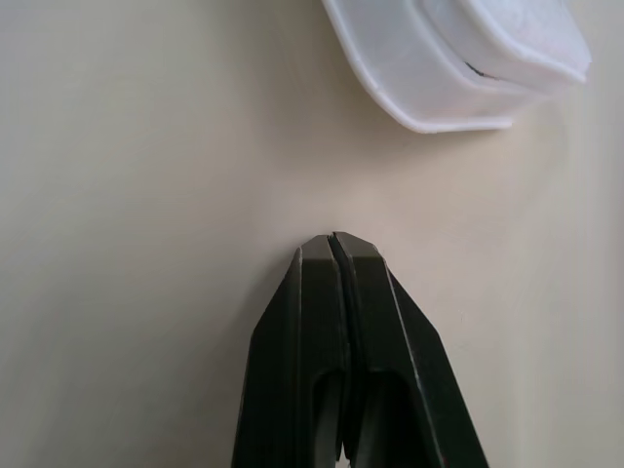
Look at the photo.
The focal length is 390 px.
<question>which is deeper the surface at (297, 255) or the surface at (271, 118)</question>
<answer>The surface at (271, 118).</answer>
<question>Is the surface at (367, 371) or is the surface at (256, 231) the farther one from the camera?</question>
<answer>The surface at (256, 231).</answer>
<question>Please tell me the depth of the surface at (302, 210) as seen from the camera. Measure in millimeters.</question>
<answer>Approximately 97 millimetres.</answer>
